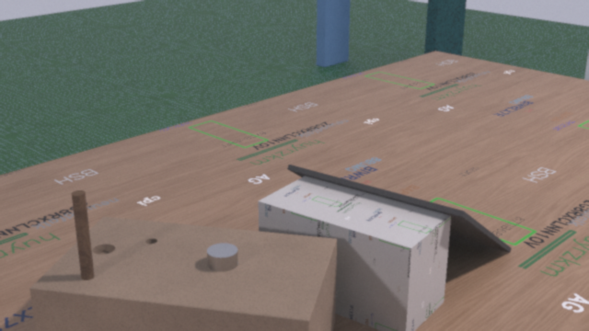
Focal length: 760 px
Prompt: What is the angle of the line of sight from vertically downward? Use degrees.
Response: 68

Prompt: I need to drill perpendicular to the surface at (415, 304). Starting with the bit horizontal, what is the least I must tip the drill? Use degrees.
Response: 0

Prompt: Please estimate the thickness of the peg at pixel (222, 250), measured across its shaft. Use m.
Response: 0.020

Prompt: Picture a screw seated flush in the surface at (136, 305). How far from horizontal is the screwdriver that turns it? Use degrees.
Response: 1

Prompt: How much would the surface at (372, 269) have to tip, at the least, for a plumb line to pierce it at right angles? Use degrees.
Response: 90

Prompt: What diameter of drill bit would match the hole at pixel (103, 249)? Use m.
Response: 0.015

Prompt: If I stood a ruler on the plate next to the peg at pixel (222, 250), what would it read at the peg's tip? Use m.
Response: 0.010

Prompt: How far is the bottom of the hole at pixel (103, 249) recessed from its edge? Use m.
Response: 0.006

